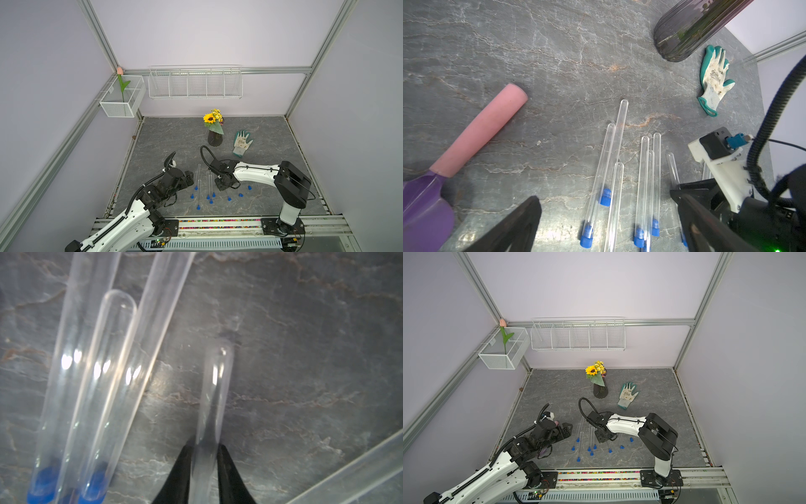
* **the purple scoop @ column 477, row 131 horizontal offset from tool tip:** Left 5 inches
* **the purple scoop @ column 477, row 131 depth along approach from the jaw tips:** 2 inches
